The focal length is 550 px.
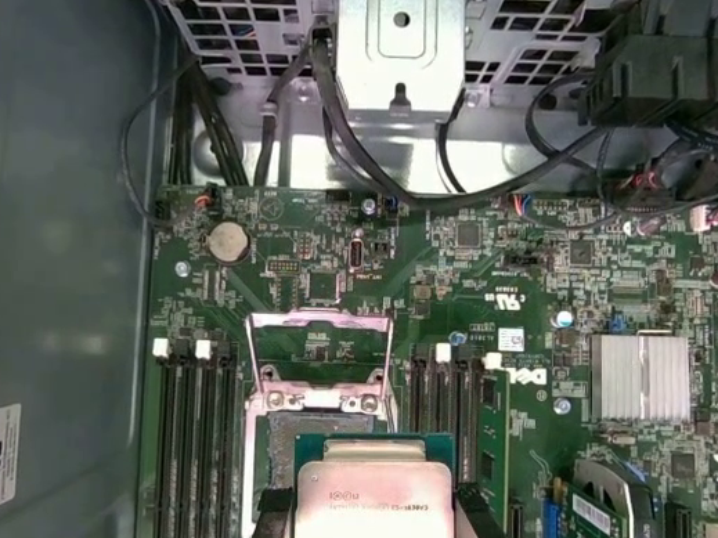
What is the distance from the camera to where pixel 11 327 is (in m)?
0.16

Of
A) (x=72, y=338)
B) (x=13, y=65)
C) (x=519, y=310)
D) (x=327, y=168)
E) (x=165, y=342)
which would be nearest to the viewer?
(x=13, y=65)

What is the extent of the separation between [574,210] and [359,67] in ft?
0.48

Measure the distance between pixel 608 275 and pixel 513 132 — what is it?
0.09m

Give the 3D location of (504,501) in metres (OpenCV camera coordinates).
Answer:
(0.064, 0.102, 0.239)

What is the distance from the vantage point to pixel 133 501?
10.35 inches

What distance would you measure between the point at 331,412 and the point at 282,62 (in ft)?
0.59

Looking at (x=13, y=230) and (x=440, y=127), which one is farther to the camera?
(x=440, y=127)

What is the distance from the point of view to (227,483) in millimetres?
265

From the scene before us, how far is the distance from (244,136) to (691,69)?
212 millimetres

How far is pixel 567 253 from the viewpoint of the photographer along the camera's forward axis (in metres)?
0.29

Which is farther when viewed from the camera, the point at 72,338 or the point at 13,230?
the point at 72,338

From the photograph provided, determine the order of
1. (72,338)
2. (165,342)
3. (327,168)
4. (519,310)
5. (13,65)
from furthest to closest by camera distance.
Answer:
1. (327,168)
2. (519,310)
3. (165,342)
4. (72,338)
5. (13,65)

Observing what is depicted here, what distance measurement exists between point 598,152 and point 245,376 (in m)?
0.21

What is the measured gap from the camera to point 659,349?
27.3 centimetres

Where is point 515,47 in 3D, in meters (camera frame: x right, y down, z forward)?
(0.074, -0.104, 0.264)

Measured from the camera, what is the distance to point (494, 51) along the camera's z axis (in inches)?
10.56

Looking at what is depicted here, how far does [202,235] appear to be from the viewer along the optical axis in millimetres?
276

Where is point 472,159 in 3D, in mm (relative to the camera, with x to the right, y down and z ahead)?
(62, -60, 304)

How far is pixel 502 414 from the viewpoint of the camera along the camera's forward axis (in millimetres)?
246

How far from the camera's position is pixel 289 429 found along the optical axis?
0.27m

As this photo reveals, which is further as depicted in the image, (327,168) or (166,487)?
(327,168)
